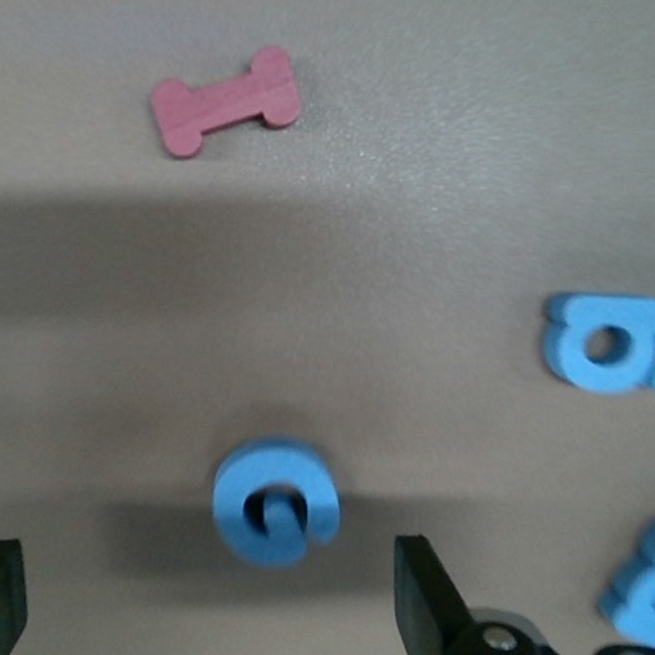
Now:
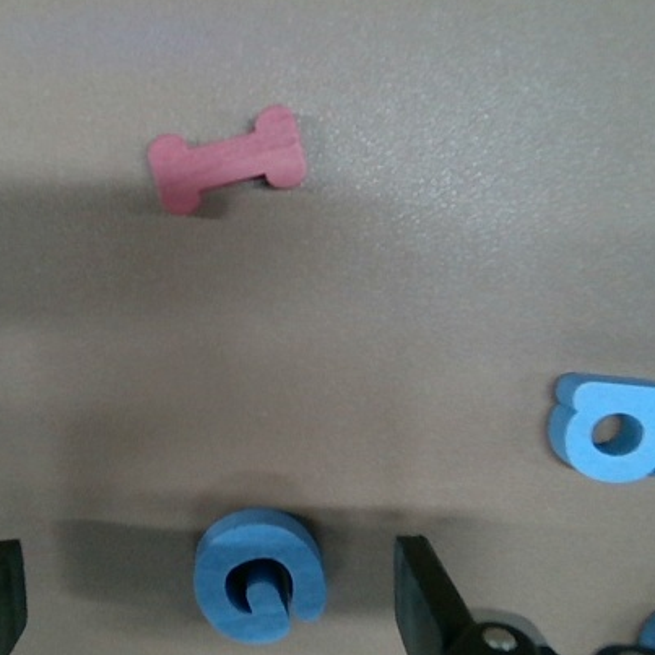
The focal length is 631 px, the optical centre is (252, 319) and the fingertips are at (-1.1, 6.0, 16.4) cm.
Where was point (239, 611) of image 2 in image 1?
[258, 536]
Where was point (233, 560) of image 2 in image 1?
[249, 485]
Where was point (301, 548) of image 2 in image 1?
[313, 468]
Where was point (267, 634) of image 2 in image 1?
[286, 554]
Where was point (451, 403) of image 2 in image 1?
[449, 327]
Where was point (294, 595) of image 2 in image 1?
[309, 515]
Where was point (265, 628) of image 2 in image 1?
[283, 548]
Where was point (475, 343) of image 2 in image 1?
[469, 268]
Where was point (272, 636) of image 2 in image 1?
[290, 556]
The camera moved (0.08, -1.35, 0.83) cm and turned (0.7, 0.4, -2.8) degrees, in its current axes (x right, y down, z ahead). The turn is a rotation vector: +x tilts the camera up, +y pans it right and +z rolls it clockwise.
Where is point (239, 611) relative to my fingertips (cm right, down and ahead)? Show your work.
Match in image 1: (258, 536)
Lens distortion: small
Corrected for the turn = (258, 536) rotated by (-0.7, -0.4, 2.8) degrees = (243, 545)
Parallax in y = 545 - 611 = -66 px
Pixels from centre = 545 - 319 = 226 px
Depth = (focal length * move down - pixels from centre * move ahead) / parallax = (631 * (-1.35) - 226 * 0.83) / (-66) = (-851.85 - 187.58) / (-66) = -1039.43 / (-66) = 15.7 cm
Right of the camera = (x - centre x) * depth / focal length = (239 - 252) * 15.7 / 631 = -0.3 cm
Down from the camera = (y - centre y) * depth / focal length = (611 - 319) * 15.7 / 631 = 7.3 cm
Offset = (right, down, depth) - fingertips = (-0.3, 7.3, 15.7) - (-1.1, 6.0, 16.4) = (0.8, 1.3, -0.7) cm
Between the fingers? maybe
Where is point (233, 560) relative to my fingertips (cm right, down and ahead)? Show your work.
Match in image 1: (249, 485)
Lens distortion: small
Corrected for the turn = (249, 485) rotated by (-0.7, -0.4, 2.8) degrees = (236, 493)
Parallax in y = 493 - 560 = -67 px
Pixels from centre = 493 - 319 = 174 px
Depth = (focal length * move down - pixels from centre * move ahead) / parallax = (631 * (-1.35) - 174 * 0.83) / (-67) = (-851.85 - 144.42) / (-67) = -996.27 / (-67) = 14.9 cm
Right of the camera = (x - centre x) * depth / focal length = (233 - 252) * 14.9 / 631 = -0.4 cm
Down from the camera = (y - centre y) * depth / focal length = (560 - 319) * 14.9 / 631 = 5.7 cm
Offset = (right, down, depth) - fingertips = (-0.4, 5.7, 14.9) - (-1.1, 6.0, 16.4) = (0.7, -0.3, -1.5) cm
Between the fingers? yes
